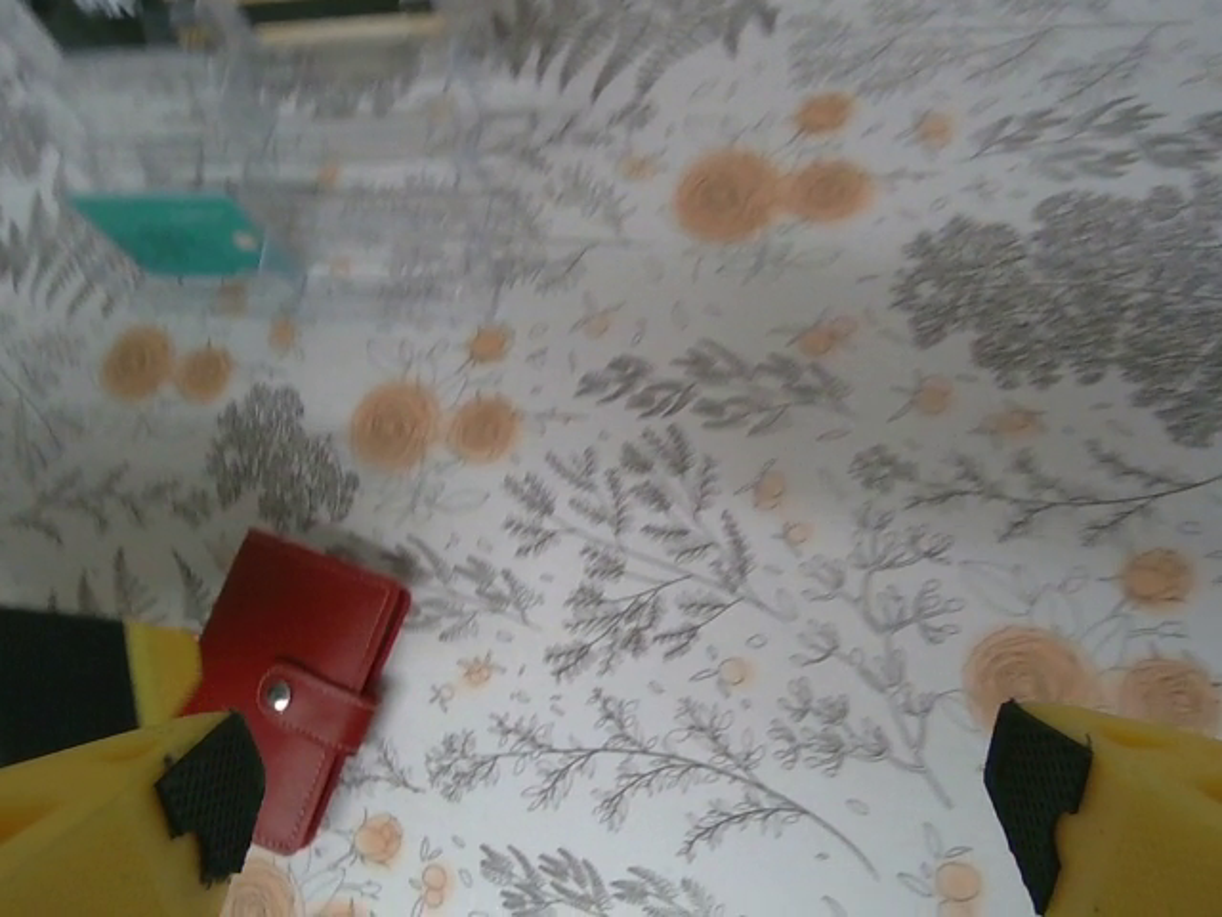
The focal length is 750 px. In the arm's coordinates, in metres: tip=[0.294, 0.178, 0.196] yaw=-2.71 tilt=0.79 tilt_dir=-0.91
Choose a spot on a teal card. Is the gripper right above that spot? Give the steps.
Teal card: at (188, 234)
Going straight down, the gripper lands at: (736, 718)
Error right in the picture ≈ -0.226 m
Error up in the picture ≈ 0.209 m
Picture right, in the arm's axes = (cos(yaw), sin(yaw)) = (cos(-2.71), sin(-2.71)) = (-0.908, -0.418)
Picture up, in the arm's axes = (-sin(yaw), cos(yaw)) = (0.418, -0.908)
Move = error right × picture right + error up × picture up = -0.226 × (-0.908, -0.418) + 0.209 × (0.418, -0.908) = (0.293, -0.095) m
Target = tip + move = (0.294, 0.178) + (0.293, -0.095) = (0.587, 0.083) m
Length of the move = √(0.293² + (-0.095)²) = 0.308 m
Lined up (within 0.02 m)? 0.308 ≥ 0.02, so no
